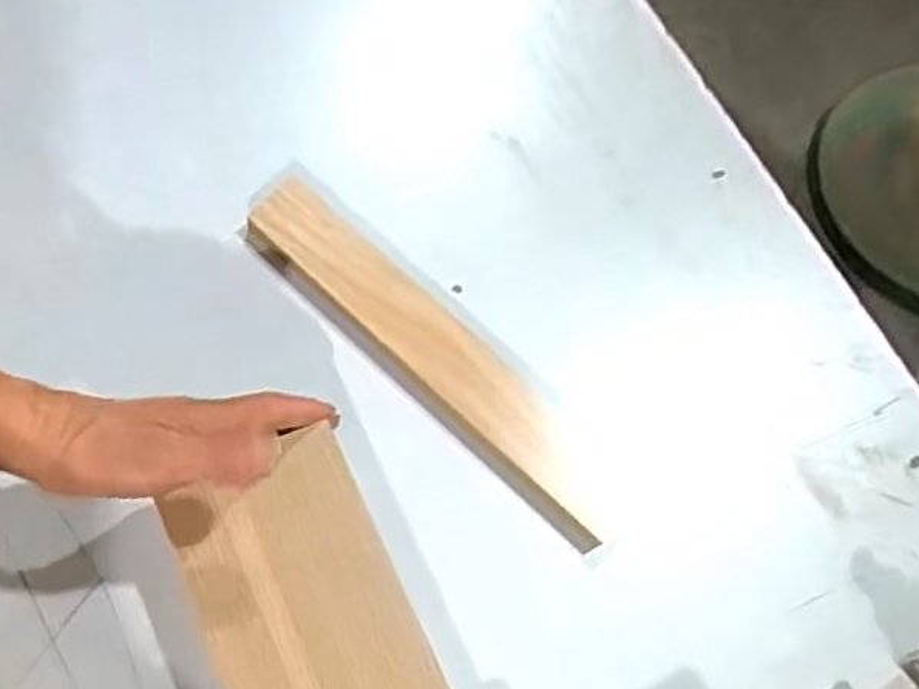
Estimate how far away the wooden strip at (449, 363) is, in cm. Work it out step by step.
Opposite edges: (260, 196), (610, 523)
Physical span ≈ 29.8 cm
Span in pixels = √((610 − 260)² + (523 − 196)²) = 479 px
Focal length ≈ 900 px
Depth = focal length × physical span / span in pixels = 900 × 29.8 / 479 = 56.0 cm
